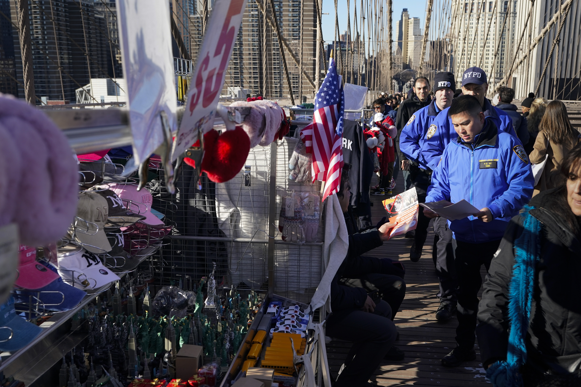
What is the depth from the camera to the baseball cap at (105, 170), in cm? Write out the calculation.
Edge pixels: (79, 168), (125, 177)
Actual size parallel to the image plane ~ 19.4 cm
Apparent size = sqrt((125 - 79)**2 + (177 - 168)**2) = 47 px
Focal length ~ 460 px
Distance from the camera = focal length * actual size / apparent size = 460 * 19.4 / 47 = 189.9 cm
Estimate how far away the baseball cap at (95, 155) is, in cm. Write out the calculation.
Edge pixels: (77, 156), (109, 150)
Actual size parallel to the image plane ~ 14.6 cm
Apparent size = sqrt((109 - 77)**2 + (156 - 150)**2) = 33 px
Distance from the camera = focal length * actual size / apparent size = 460 * 14.6 / 33 = 203.5 cm
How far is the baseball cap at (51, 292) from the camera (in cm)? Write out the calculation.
Edge pixels: (36, 262), (85, 294)
Actual size parallel to the image plane ~ 20.5 cm
Apparent size = sqrt((85 - 36)**2 + (294 - 262)**2) = 59 px
Distance from the camera = focal length * actual size / apparent size = 460 * 20.5 / 59 = 159.8 cm
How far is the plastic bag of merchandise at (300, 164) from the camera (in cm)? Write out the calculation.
Edge pixels: (300, 138), (300, 182)
Actual size parallel to the image plane ~ 27.7 cm
Apparent size = 182 - 138 = 44 px
Distance from the camera = focal length * actual size / apparent size = 460 * 27.7 / 44 = 289.6 cm
